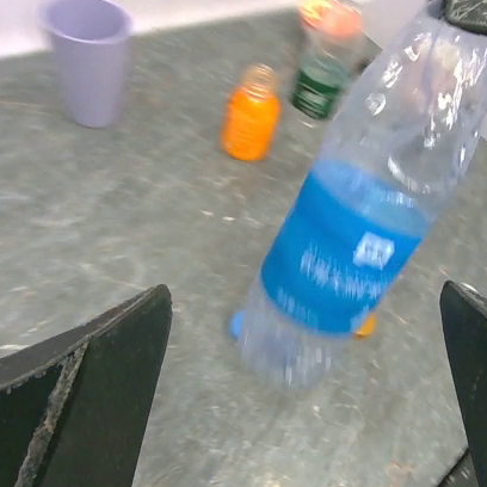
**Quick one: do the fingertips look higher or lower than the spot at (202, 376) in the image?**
Higher

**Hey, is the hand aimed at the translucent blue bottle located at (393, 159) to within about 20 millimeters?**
No

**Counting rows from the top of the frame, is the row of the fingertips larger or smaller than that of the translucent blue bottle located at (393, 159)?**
Larger

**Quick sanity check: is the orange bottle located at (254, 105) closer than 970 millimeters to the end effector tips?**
Yes

